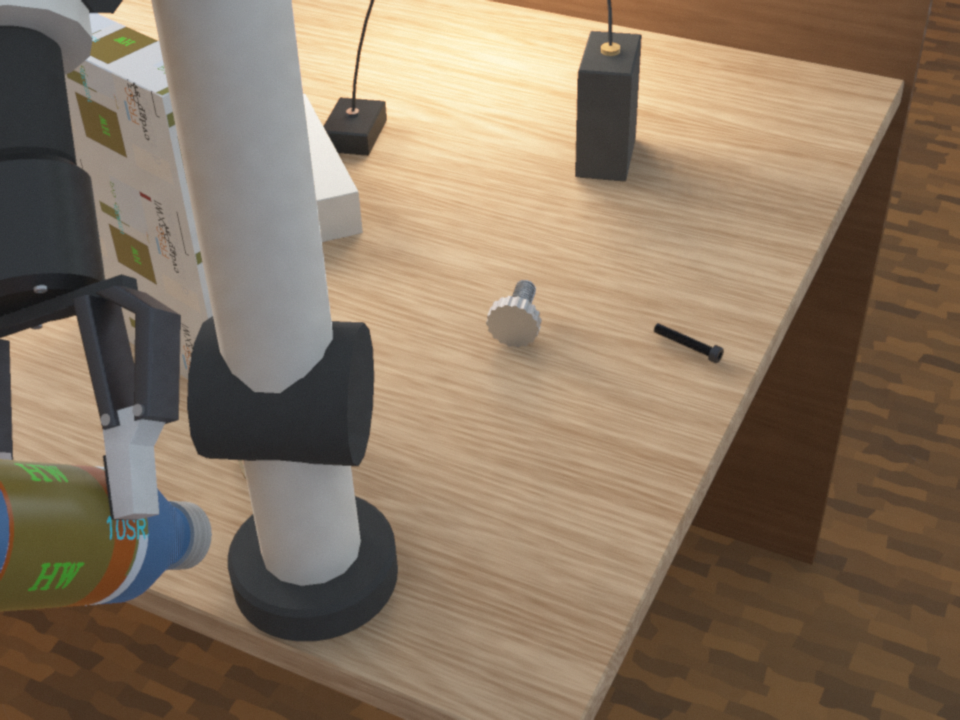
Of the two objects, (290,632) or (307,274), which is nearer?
(307,274)

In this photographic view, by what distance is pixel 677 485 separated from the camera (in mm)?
1034

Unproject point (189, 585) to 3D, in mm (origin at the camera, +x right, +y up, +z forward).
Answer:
(-216, -168, 969)

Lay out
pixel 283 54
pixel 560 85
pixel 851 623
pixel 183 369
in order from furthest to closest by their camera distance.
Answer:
pixel 851 623 → pixel 560 85 → pixel 183 369 → pixel 283 54

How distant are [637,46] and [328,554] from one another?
680 mm

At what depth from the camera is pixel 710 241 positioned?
4.218ft

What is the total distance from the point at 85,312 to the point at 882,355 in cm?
215.1

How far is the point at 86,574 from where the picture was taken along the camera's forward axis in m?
0.483

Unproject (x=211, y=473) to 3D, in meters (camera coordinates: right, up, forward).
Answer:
(-0.218, -0.092, 1.058)

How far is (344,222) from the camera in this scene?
4.253 feet

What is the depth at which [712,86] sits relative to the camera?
4.994ft

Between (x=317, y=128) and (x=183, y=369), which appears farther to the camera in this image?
(x=317, y=128)

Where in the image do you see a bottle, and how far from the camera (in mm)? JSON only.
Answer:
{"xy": [83, 539], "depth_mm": 476}

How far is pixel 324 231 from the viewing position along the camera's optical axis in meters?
1.295

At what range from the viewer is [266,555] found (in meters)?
0.920

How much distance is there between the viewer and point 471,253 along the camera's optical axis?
128.1 centimetres

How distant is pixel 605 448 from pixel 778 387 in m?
0.879

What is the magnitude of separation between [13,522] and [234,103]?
30.1 centimetres
